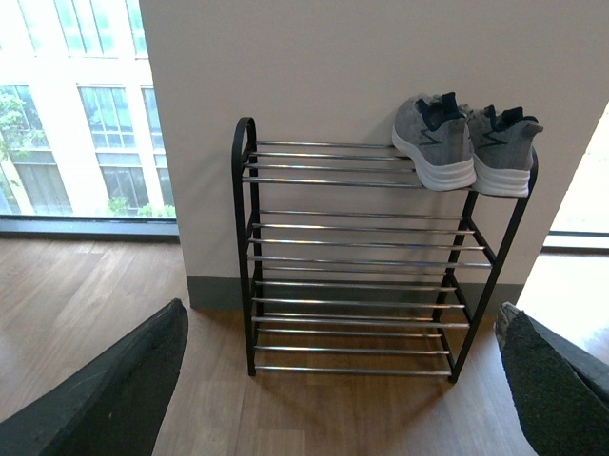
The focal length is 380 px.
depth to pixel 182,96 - 69.8 cm
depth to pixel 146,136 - 122.8 cm
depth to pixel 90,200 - 138.4 cm
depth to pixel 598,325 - 93.8 cm
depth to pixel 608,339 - 90.1 cm
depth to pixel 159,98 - 70.1 cm
